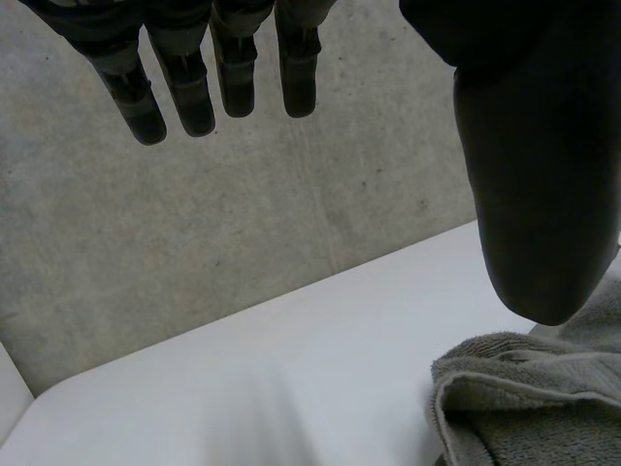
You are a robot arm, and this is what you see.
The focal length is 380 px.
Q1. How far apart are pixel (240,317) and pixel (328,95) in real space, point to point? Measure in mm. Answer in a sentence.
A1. Measured point to point, pixel (240,317) and pixel (328,95) are 428 mm apart.

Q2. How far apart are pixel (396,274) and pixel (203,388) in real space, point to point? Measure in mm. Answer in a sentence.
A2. Measured point to point, pixel (396,274) and pixel (203,388) are 366 mm apart.

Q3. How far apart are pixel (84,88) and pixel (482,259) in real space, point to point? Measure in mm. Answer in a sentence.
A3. Measured point to point, pixel (84,88) and pixel (482,259) are 685 mm apart.

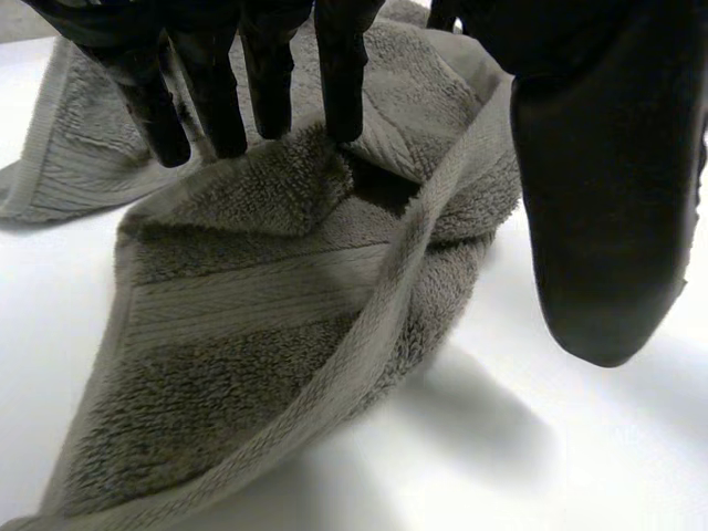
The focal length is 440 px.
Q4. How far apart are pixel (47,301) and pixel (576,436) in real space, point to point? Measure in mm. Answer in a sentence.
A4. Measured point to point, pixel (47,301) and pixel (576,436) are 245 mm apart.

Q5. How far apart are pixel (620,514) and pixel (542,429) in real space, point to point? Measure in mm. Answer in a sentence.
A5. Measured point to point, pixel (620,514) and pixel (542,429) are 36 mm apart.

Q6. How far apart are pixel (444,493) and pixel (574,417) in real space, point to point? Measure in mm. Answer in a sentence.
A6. Measured point to point, pixel (444,493) and pixel (574,417) are 66 mm apart.

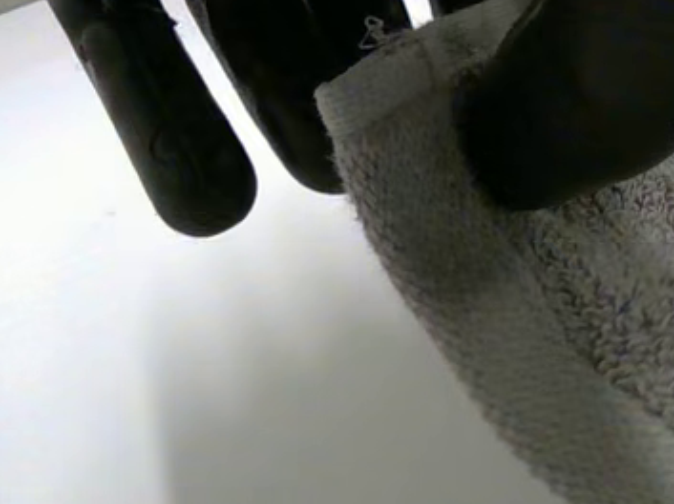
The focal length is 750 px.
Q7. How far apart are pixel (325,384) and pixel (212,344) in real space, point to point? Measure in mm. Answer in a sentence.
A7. Measured point to point, pixel (325,384) and pixel (212,344) are 44 mm apart.

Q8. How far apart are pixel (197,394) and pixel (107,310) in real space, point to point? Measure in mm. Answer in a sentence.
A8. Measured point to point, pixel (197,394) and pixel (107,310) are 61 mm apart.

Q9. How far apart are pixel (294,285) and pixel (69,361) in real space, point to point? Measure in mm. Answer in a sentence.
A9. Measured point to point, pixel (294,285) and pixel (69,361) are 76 mm apart.

